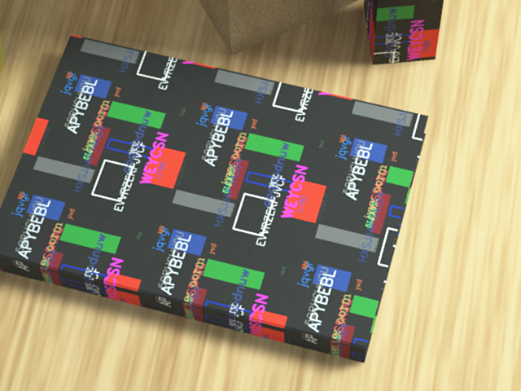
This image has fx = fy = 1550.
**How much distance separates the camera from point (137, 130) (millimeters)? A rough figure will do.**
914 millimeters.

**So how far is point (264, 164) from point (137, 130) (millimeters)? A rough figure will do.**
78 millimeters.

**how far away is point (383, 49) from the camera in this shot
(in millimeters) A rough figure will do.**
942 millimeters.

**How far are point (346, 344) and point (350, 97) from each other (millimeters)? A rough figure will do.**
172 millimeters.

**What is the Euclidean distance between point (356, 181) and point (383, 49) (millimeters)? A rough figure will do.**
95 millimeters.

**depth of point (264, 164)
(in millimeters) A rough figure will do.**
901 millimeters.

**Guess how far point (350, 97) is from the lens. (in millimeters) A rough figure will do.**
947 millimeters.

